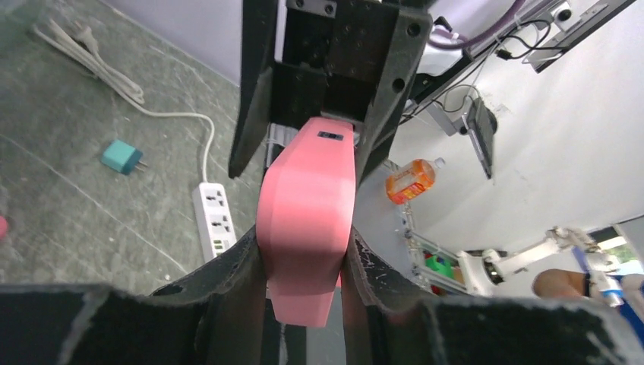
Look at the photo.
1. Would you say the spot at pixel [509, 26] is behind the spot at pixel [87, 156], depth-wise, from the camera's view?
yes
2. Would you say the spot at pixel [535, 229] is behind the spot at pixel [42, 109], depth-wise, from the camera's view?
yes
3. What depth would a depth sensor at the camera report for the spot at pixel [624, 249]? Tell me briefly.
The range from the camera to the spot at pixel [624, 249] is 2.12 m.
